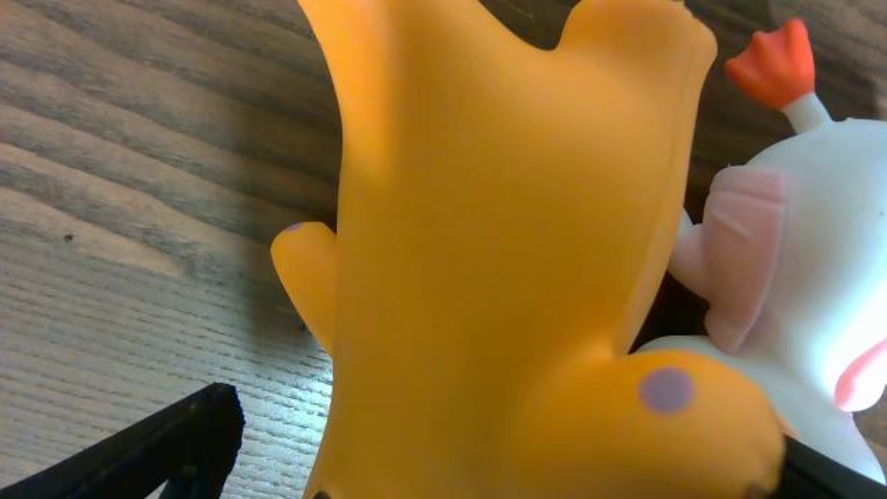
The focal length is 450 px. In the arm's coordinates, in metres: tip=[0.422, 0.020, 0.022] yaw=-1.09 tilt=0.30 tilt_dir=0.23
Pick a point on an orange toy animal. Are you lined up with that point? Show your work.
Orange toy animal: at (473, 293)
Spot straight below the gripper: (434, 347)
Offset right in the picture: about 0.004 m
Offset up in the picture: about 0.029 m
Picture right, in the arm's axes = (cos(yaw), sin(yaw)) = (cos(-1.09), sin(-1.09)) = (0.462, -0.887)
Picture up, in the arm's axes = (-sin(yaw), cos(yaw)) = (0.887, 0.462)
Move = offset right * picture right + offset up * picture up = 0.004 * (0.462, -0.887) + 0.029 * (0.887, 0.462) = (0.028, 0.010) m
Goal = tip + move = (0.422, 0.020) + (0.028, 0.010) = (0.450, 0.030) m
Distance to move = sqrt(0.028^2 + 0.010^2) = 0.030 m
Lined up (within 0.02 m)? 0.030 >= 0.02, so no
